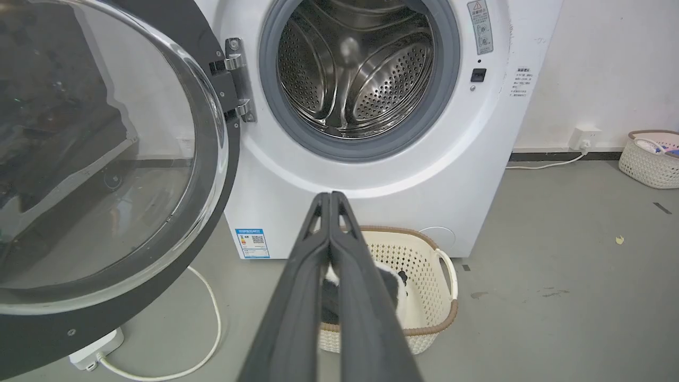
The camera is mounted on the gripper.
1. What's the camera's distance to the surface at (486, 344)?
[A] 11.6 in [B] 20.8 in
B
2. How far back from the lens is the surface at (343, 91)?
[A] 19.1 in [B] 29.2 in [C] 12.5 in
B
3. the surface at (523, 58) vs the surface at (421, 301), which is further away
[A] the surface at (421, 301) [B] the surface at (523, 58)
A
4. So which is further, the surface at (591, 34) or the surface at (446, 105)?
[A] the surface at (591, 34) [B] the surface at (446, 105)
A
